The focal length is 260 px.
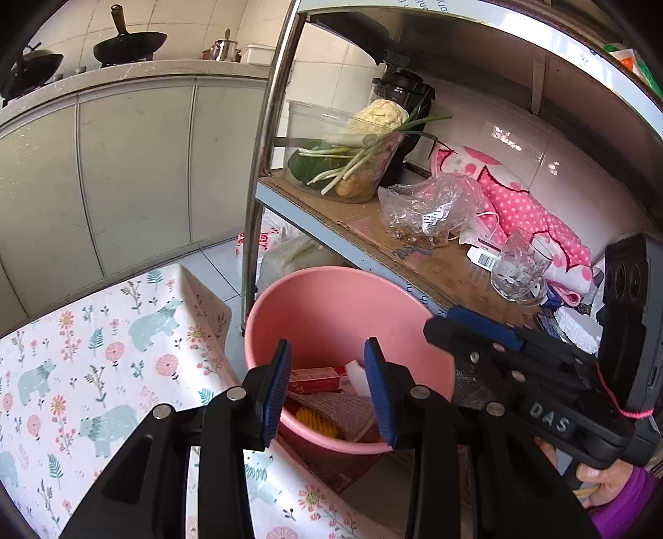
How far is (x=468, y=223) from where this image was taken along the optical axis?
1.356ft

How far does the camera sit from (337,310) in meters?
0.35

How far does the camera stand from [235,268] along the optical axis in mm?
1004

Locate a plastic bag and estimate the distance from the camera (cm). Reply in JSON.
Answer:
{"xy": [431, 211], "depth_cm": 31.6}

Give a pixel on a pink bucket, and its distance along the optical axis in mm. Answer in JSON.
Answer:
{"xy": [327, 299], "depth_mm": 340}

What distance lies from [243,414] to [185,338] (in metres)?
0.16

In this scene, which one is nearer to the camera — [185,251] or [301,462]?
[301,462]

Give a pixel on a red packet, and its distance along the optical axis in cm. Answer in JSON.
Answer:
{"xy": [318, 375], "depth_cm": 38.1}

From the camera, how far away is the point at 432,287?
12.12 inches

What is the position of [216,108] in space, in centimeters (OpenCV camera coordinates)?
(-38.1, -58.7, 65.2)

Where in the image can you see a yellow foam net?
(318, 419)

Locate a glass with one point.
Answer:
[516,268]

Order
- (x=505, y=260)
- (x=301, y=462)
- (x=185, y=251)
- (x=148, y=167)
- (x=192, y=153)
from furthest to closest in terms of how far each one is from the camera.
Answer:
(x=185, y=251) → (x=192, y=153) → (x=148, y=167) → (x=505, y=260) → (x=301, y=462)

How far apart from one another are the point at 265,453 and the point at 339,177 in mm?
387

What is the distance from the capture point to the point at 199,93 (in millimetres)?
572

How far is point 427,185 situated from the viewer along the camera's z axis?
1.165 feet

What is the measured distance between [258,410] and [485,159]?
24.93 inches

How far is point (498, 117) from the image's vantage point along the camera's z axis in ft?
1.38

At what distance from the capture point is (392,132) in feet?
1.18

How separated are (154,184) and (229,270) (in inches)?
18.17

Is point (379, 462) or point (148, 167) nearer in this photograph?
point (379, 462)

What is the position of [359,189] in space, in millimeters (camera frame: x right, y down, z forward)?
(52, -160, 421)

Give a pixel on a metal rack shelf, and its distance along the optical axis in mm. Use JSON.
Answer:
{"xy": [414, 256], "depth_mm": 342}
